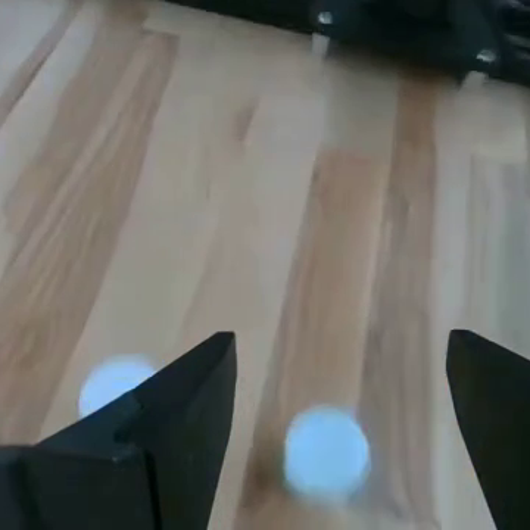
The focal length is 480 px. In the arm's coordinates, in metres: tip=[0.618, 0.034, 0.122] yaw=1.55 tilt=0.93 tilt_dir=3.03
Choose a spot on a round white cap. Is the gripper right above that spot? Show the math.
Round white cap: pixel (327, 461)
Where the gripper would land: (272, 451)
Error right in the picture ~ 0.011 m
Error up in the picture ~ -0.015 m
Picture right, in the arm's axes = (cos(yaw), sin(yaw)) = (cos(1.55), sin(1.55)) = (0.021, 1.000)
Picture up, in the arm's axes = (-sin(yaw), cos(yaw)) = (-1.000, 0.021)
Move = error right * picture right + error up * picture up = 0.011 * (0.021, 1.000) + (-0.015) * (-1.000, 0.021) = (0.015, 0.011) m
New position = tip + move = (0.618, 0.034) + (0.015, 0.011) = (0.633, 0.045) m
Distance to move = sqrt(0.015**2 + 0.011**2) = 0.019 m
Lined up (within 0.02 m)? 0.019 < 0.02, so yes
